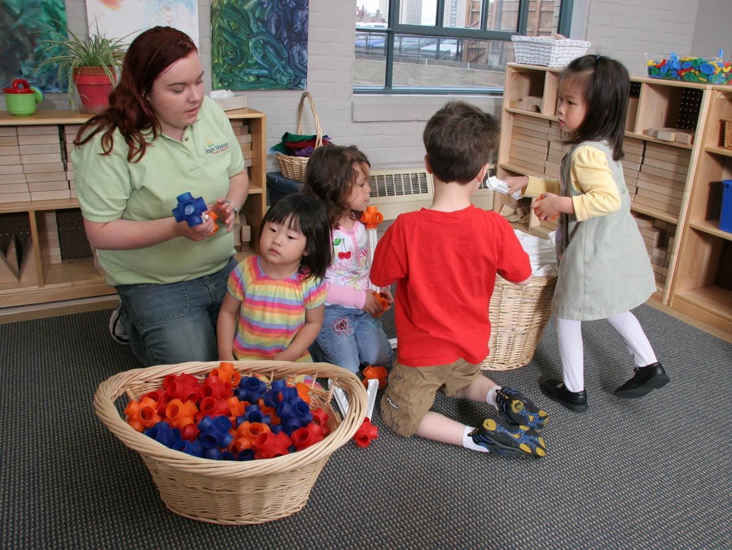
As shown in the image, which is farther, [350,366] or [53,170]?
[53,170]

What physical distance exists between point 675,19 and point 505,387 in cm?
352

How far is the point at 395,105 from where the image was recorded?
3752 mm

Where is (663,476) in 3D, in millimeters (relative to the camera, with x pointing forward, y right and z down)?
(1819, 839, 567)

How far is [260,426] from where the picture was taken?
151cm

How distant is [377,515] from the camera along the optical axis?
5.29ft

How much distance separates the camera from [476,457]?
185 centimetres

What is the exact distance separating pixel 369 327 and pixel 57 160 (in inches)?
56.9

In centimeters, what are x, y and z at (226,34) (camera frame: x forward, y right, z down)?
(312, -68, -116)

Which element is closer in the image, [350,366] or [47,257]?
[350,366]

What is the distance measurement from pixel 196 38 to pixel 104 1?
1.41 feet

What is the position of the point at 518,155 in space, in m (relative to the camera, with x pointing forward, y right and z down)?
(3.84, 0.91, -0.71)

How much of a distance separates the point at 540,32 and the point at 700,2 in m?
1.11

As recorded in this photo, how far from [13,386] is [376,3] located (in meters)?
3.00

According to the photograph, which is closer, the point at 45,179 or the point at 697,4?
the point at 45,179

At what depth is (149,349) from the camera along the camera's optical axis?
201cm

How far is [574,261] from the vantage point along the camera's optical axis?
2027 mm

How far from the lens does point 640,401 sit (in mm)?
2189

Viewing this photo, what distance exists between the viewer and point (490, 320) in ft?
7.16

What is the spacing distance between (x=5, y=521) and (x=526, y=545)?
4.10 feet

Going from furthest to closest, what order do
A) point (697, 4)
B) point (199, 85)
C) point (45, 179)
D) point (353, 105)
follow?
1. point (697, 4)
2. point (353, 105)
3. point (45, 179)
4. point (199, 85)

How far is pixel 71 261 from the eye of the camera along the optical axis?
9.72 ft

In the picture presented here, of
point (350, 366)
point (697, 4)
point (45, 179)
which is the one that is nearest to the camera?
point (350, 366)
